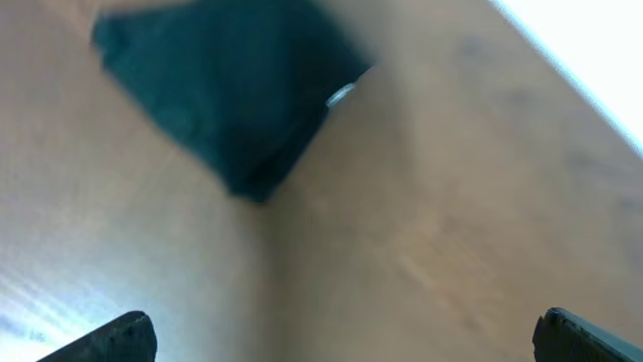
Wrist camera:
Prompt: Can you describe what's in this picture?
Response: A blurry view shows a dark teal or black piece of folded cloth on a brownish surface, with black gripper tips at the bottom corners and a bright white area at the upper right.

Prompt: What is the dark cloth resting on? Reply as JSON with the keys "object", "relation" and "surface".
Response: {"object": "dark cloth", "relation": "on", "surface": "brown tabletop"}

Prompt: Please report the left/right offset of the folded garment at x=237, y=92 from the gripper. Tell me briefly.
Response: 84 millimetres to the left, more or less.

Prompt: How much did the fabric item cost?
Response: The photo doesn't show what it cost, so I can't tell.

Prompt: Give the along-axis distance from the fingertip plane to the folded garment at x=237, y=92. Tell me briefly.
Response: Roughly 246 millimetres.

